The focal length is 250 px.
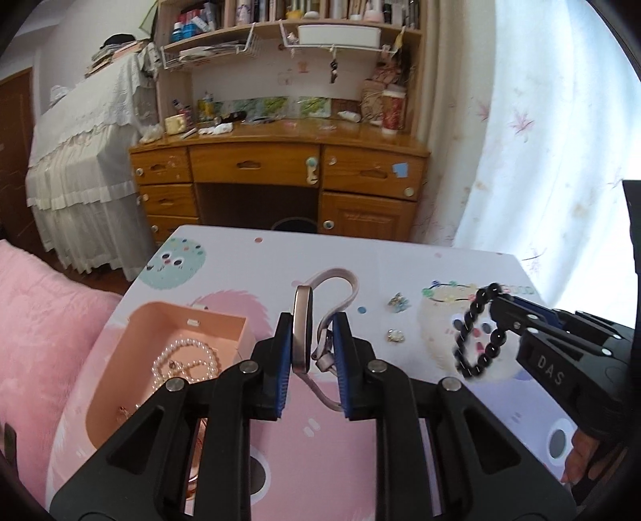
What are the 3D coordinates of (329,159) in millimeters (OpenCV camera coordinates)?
(49, -298, 760)

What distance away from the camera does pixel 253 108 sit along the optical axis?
1173 millimetres

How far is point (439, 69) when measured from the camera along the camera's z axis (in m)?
0.565

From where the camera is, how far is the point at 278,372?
0.253ft

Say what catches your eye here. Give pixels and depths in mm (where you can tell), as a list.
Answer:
- open pink jewelry box (120, 361): 168 mm
- pink fluffy cushion (40, 321)
- curtain (541, 140)
- pink-strapped watch (303, 321): 107 mm

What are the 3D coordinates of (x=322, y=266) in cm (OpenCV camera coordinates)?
(1.2, 2.2, 35.1)

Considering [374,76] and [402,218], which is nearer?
[402,218]

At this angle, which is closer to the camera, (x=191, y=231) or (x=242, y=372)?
(x=242, y=372)

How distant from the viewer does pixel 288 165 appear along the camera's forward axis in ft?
2.601

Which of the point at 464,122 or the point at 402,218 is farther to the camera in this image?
the point at 402,218

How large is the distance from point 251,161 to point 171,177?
384 mm

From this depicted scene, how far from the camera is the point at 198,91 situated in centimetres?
110.9

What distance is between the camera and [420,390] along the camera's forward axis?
6.8cm

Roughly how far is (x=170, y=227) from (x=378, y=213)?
933 millimetres

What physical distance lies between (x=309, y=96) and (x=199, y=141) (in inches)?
26.22

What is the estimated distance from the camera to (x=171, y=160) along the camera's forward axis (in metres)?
0.821

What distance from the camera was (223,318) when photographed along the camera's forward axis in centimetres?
22.1

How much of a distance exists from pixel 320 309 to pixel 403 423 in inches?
9.52
